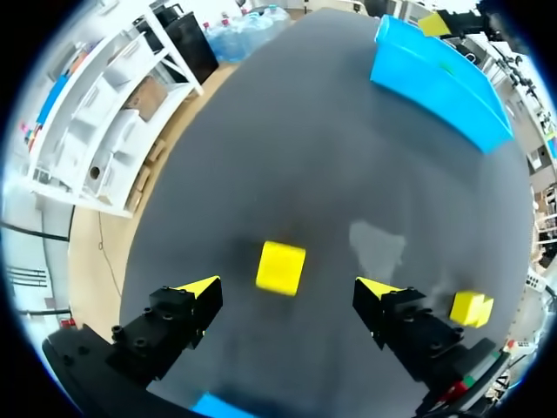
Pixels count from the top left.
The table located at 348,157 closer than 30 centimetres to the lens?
Yes
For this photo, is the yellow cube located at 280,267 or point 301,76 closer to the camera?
yellow cube located at 280,267
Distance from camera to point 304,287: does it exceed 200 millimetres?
No
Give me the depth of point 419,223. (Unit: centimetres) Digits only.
14.6
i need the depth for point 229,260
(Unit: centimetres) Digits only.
15.9
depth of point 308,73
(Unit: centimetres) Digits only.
19.3
